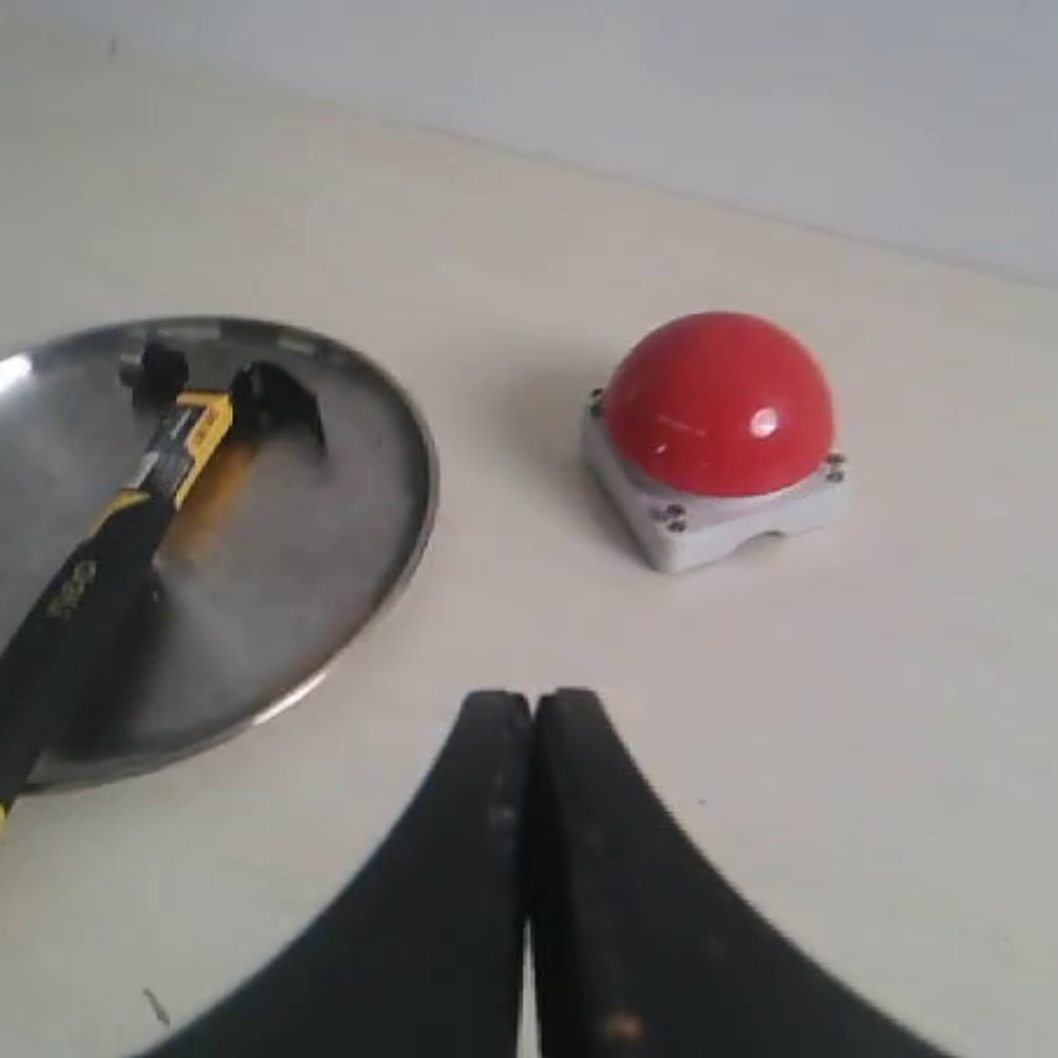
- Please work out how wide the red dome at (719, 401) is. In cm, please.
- Approximately 8.6 cm.
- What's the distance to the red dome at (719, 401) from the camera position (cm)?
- About 43.0 cm.
